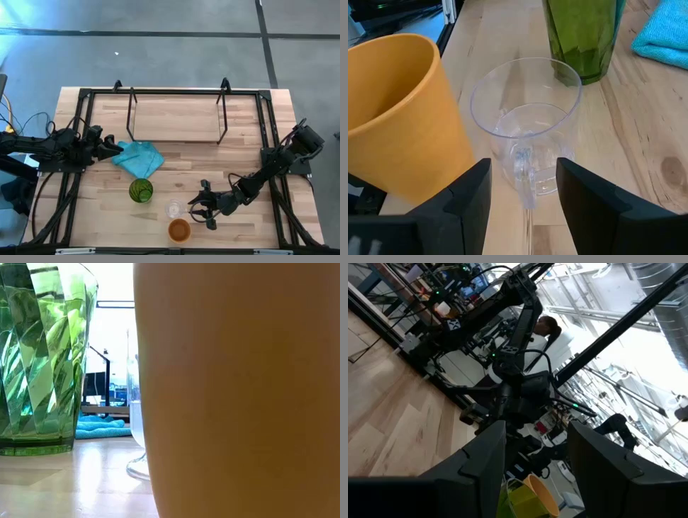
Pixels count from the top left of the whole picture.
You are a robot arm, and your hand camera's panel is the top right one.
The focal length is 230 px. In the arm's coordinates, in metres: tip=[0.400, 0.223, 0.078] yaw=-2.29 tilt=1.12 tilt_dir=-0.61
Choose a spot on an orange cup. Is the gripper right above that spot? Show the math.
Orange cup: at (381, 121)
Going straight down, the gripper lands at: (545, 231)
Error right in the image ≈ -0.055 m
Error up in the image ≈ 0.006 m
Image right, in the arm's axes = (cos(yaw), sin(yaw)) = (cos(-2.29), sin(-2.29)) = (-0.659, -0.752)
Image up, in the arm's axes = (-sin(yaw), cos(yaw)) = (0.752, -0.659)
Move = error right * image right + error up * image up = -0.055 * (-0.659, -0.752) + 0.006 * (0.752, -0.659) = (0.041, 0.037) m
New position = tip + move = (0.400, 0.223) + (0.041, 0.037) = (0.441, 0.260) m
Distance to move = sqrt(0.041^2 + 0.037^2) = 0.055 m
Lined up (within 0.02 m)? 0.055 >= 0.02, so no
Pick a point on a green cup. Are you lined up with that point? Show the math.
Green cup: at (582, 35)
Going straight down, the gripper lands at: (545, 231)
Error right in the image ≈ 0.060 m
Error up in the image ≈ 0.152 m
Image right, in the arm's axes = (cos(yaw), sin(yaw)) = (cos(-2.29), sin(-2.29)) = (-0.659, -0.752)
Image up, in the arm's axes = (-sin(yaw), cos(yaw)) = (0.752, -0.659)
Move = error right * image right + error up * image up = 0.060 * (-0.659, -0.752) + 0.152 * (0.752, -0.659) = (0.075, -0.145) m
New position = tip + move = (0.400, 0.223) + (0.075, -0.145) = (0.475, 0.078) m
Distance to move = sqrt(0.075^2 + (-0.145)^2) = 0.163 m
Lined up (within 0.02 m)? 0.163 >= 0.02, so no
